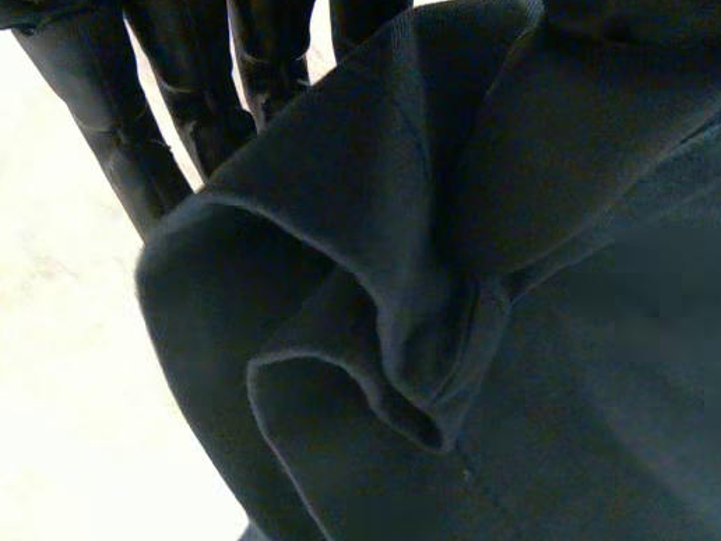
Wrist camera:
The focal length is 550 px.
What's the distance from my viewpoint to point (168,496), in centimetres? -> about 60.2 cm
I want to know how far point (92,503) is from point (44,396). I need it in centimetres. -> about 14.7 cm
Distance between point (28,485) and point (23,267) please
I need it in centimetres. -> about 26.6 cm
